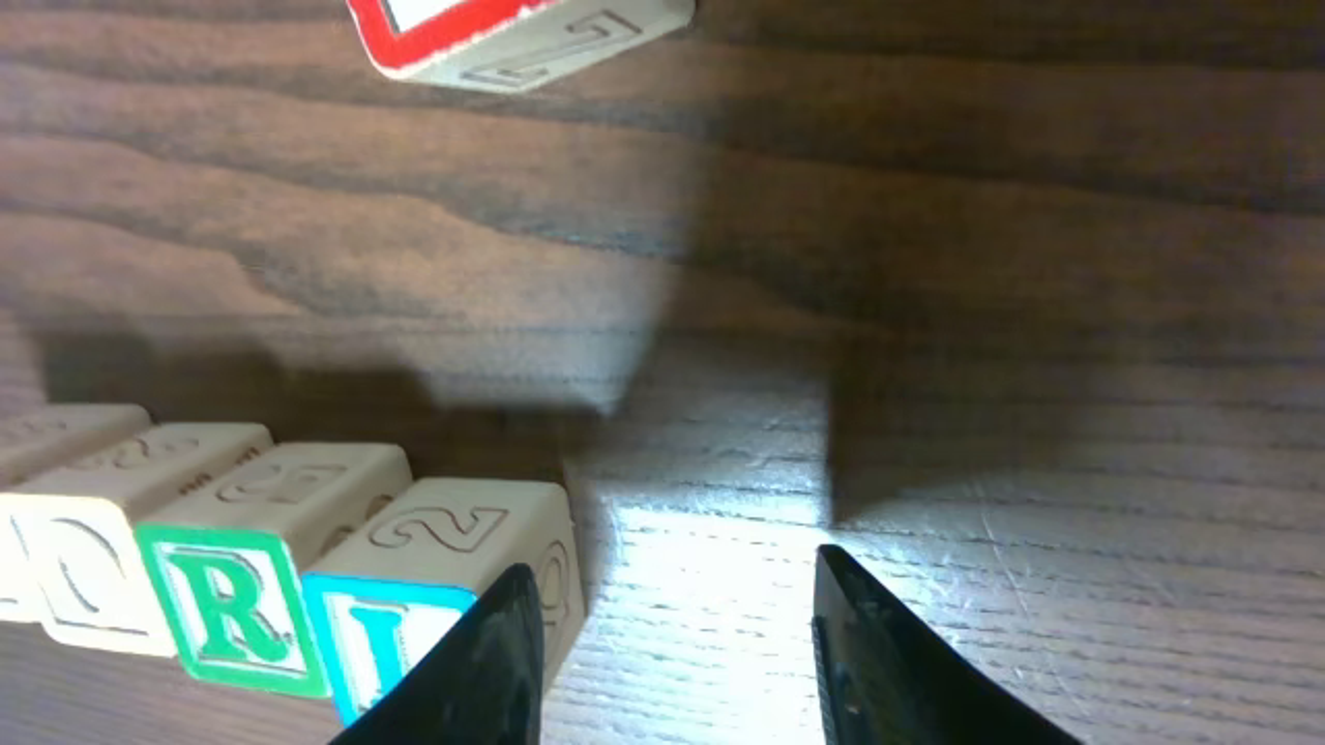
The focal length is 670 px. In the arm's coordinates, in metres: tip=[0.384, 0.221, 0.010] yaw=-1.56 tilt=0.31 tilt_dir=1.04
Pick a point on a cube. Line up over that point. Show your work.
Cube: pixel (228, 545)
Going straight down, the gripper lands at: (685, 547)
Gap right in the image ≈ -0.061 m
Gap up in the image ≈ 0.007 m
Image right, in the arm's axes = (cos(yaw), sin(yaw)) = (cos(-1.56), sin(-1.56)) = (0.011, -1.000)
Image up, in the arm's axes = (-sin(yaw), cos(yaw)) = (1.000, 0.011)
Move = gap right × image right + gap up × image up = -0.061 × (0.011, -1.000) + 0.007 × (1.000, 0.011) = (0.006, 0.061) m
Target = tip + move = (0.384, 0.221) + (0.006, 0.061) = (0.390, 0.282) m
Distance to move = √(0.006² + 0.061²) = 0.061 m
Lined up before moving (within 0.02 m)? 0.061 ≥ 0.02, so no
